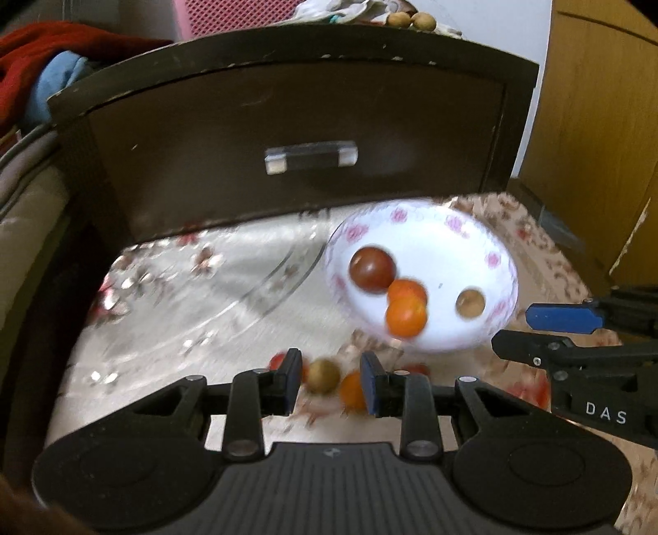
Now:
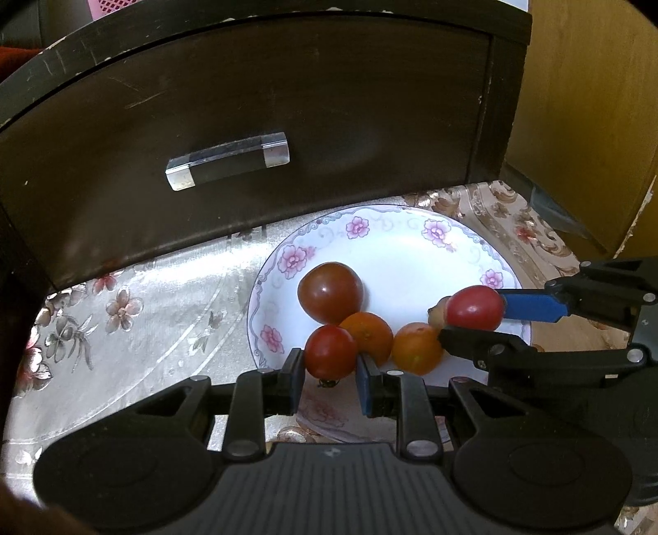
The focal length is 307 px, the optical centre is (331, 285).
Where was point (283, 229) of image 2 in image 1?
[343, 212]
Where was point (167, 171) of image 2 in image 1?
[267, 158]
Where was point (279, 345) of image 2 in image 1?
[344, 287]
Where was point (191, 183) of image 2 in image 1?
[283, 170]
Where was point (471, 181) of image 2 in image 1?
[483, 191]
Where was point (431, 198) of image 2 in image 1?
[452, 201]
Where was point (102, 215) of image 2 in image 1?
[199, 184]
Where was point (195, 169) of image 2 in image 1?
[290, 159]
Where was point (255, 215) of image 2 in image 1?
[320, 199]
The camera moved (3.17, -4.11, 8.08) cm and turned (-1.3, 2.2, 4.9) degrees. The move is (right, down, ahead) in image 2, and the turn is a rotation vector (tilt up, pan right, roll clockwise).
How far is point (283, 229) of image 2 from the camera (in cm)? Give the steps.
In image 1: (343, 212)
Lens distortion: small
Without the rotation = (343, 212) rotated by (1.3, -2.2, -4.9) degrees = (325, 204)
Shift in x = 325 - 283 = 42 px
Pixels from centre = 325 - 331 = -6 px
Depth = (focal length * move right - pixels from centre * move ahead) / shift = (307 * 3.17 - (-6) * 8.08) / 42 = (973.19 - (-48.48)) / 42 = 1021.67 / 42 = 24.3 cm
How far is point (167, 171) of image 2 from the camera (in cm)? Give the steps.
In image 1: (267, 158)
Lens distortion: too large to triangulate
Depth ~ 17.9 cm
